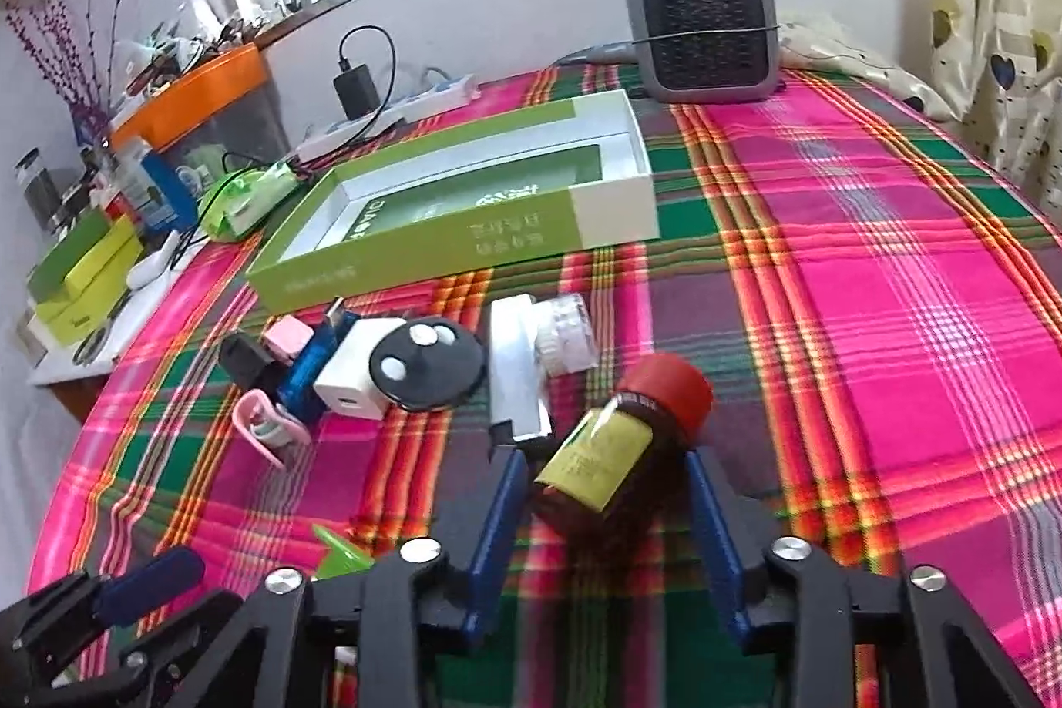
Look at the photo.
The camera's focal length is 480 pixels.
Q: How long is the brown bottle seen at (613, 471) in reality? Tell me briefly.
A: About 58 millimetres.
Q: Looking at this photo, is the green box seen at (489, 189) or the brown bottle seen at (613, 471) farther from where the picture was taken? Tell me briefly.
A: The green box, by depth.
